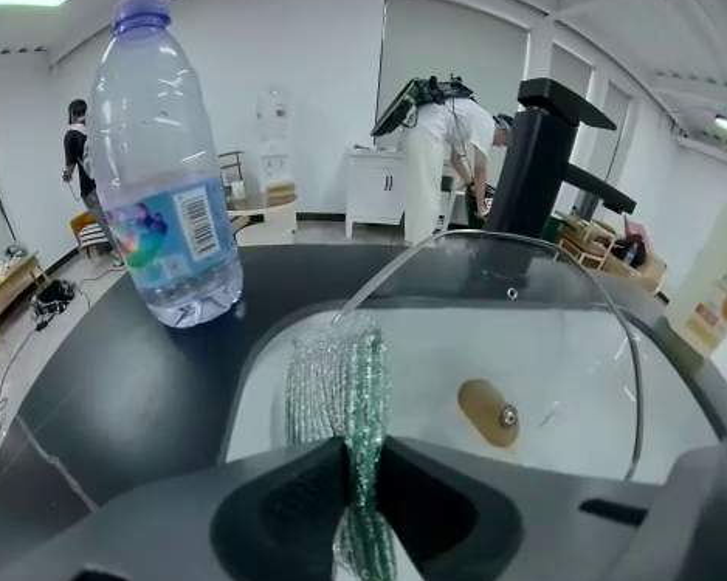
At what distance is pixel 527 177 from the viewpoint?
166mm

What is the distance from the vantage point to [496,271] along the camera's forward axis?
0.686 feet

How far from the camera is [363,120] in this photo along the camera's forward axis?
2.078m

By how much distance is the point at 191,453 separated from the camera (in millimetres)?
79

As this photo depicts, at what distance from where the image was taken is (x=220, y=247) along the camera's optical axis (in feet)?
0.414

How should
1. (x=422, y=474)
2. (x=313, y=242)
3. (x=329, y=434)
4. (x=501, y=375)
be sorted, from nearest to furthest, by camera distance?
(x=422, y=474) < (x=329, y=434) < (x=501, y=375) < (x=313, y=242)

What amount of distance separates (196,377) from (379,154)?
214.0 cm

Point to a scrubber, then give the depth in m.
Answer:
(334,381), 0.093 m

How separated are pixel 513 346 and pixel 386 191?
208.6 centimetres

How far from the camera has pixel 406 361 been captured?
190mm

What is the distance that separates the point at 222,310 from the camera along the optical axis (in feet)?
0.463

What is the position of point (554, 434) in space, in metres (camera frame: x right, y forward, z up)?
(0.246, 0.213, -0.174)

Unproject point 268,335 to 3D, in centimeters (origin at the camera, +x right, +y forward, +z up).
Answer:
(-6.1, 14.0, -2.8)

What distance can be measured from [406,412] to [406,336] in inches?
2.95

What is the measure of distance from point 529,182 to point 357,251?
0.550 ft

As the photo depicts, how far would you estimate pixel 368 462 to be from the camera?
0.081 m

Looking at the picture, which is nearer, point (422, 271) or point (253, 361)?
point (253, 361)

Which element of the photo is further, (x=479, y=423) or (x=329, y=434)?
(x=479, y=423)
